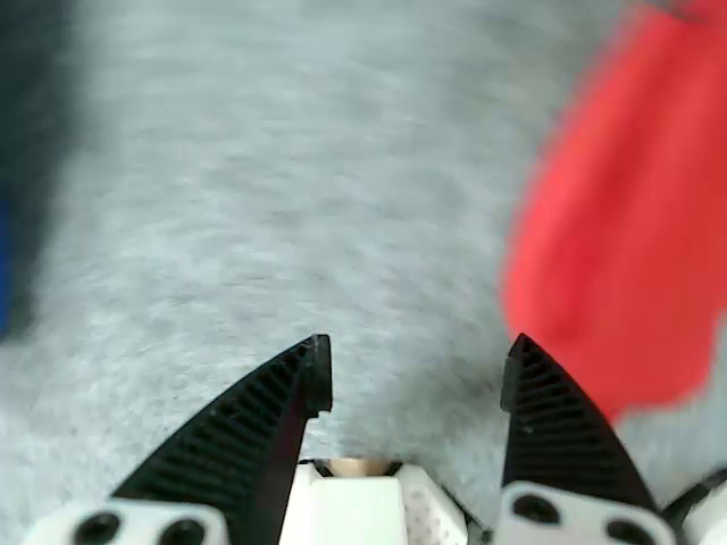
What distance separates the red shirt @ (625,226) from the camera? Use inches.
Close to 8.0in.

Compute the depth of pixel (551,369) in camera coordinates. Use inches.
Around 4.4in.

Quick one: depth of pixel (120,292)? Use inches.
8.5in.

